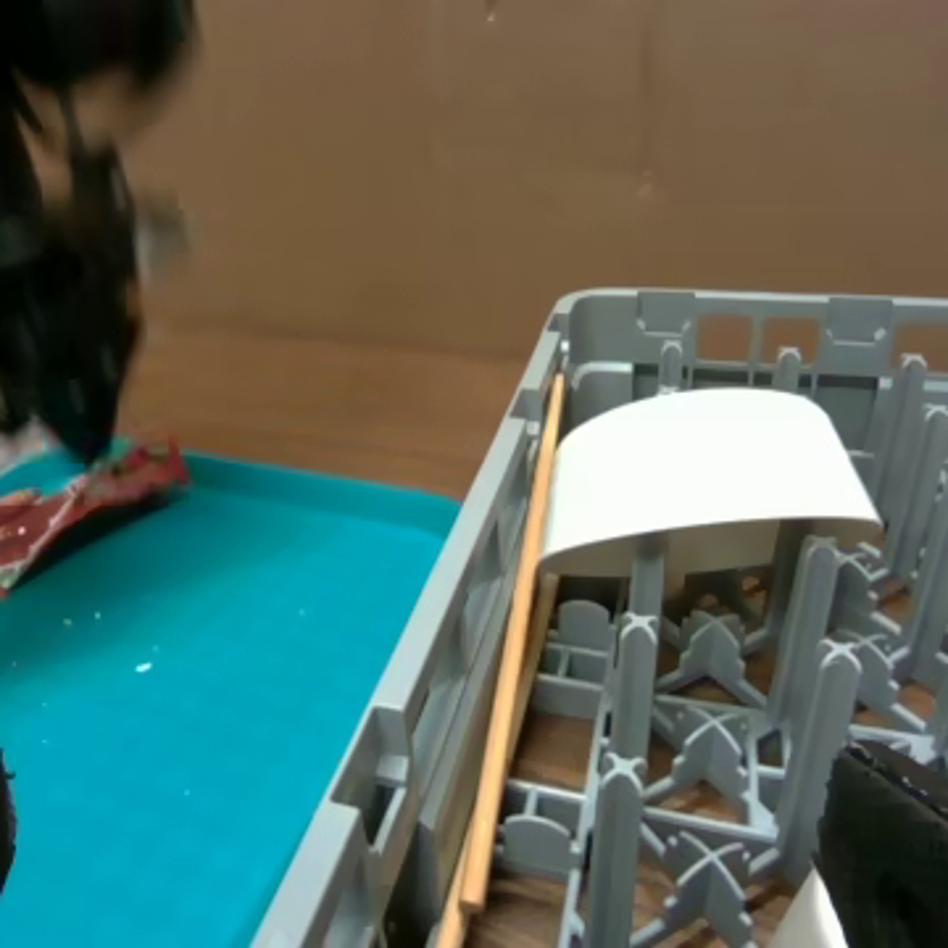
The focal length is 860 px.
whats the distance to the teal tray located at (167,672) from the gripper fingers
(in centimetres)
29.6 centimeters.

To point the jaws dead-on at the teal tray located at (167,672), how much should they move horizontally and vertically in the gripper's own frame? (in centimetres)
10.7 centimeters left and 16.0 centimeters down.

